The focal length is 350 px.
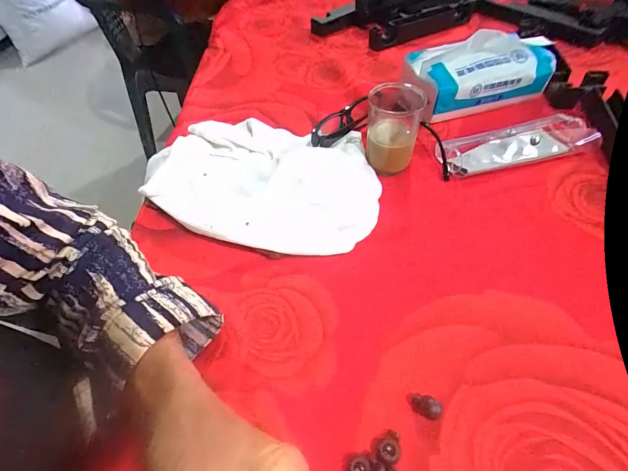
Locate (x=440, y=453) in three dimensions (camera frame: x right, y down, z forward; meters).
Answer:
(0.080, 0.139, 0.221)

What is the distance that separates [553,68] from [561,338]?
0.325 m

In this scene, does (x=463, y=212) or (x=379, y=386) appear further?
(x=463, y=212)

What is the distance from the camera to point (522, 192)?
33.9 centimetres

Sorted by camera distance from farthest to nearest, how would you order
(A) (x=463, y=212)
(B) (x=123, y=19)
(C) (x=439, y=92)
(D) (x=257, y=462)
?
1. (B) (x=123, y=19)
2. (C) (x=439, y=92)
3. (A) (x=463, y=212)
4. (D) (x=257, y=462)

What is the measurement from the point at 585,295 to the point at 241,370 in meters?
0.276

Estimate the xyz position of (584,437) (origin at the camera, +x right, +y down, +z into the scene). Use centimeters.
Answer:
(17.0, 12.7, 21.8)

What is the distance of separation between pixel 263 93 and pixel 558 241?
400 millimetres

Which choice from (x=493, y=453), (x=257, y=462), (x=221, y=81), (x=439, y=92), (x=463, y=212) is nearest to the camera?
(x=257, y=462)

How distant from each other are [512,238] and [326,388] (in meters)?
0.209

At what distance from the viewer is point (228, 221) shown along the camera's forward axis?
313 mm

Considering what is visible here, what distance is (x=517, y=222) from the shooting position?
0.318m

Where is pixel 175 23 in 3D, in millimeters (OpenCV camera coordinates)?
(-302, -464, 757)

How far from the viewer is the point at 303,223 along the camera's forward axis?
1.021ft

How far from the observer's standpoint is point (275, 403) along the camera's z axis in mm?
245

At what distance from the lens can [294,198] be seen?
0.322 m

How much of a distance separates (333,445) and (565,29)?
0.652 meters

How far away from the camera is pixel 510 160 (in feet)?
1.167

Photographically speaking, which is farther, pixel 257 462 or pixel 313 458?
pixel 313 458

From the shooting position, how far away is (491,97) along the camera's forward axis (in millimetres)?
406

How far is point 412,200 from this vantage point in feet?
1.146

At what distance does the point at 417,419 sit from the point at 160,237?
27.5 centimetres
